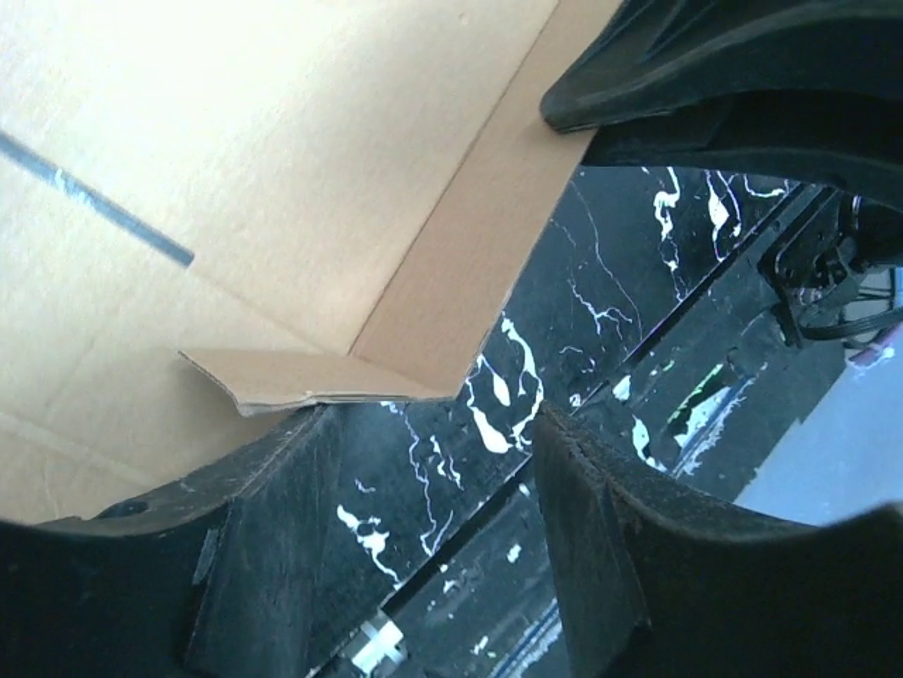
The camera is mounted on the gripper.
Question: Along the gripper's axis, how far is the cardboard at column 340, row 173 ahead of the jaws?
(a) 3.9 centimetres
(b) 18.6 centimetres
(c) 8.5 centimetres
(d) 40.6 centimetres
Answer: c

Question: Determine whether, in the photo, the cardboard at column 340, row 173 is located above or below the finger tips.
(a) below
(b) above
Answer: b

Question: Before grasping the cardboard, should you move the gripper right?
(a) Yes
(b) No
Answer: b

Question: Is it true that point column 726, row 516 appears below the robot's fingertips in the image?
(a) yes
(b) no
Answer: a

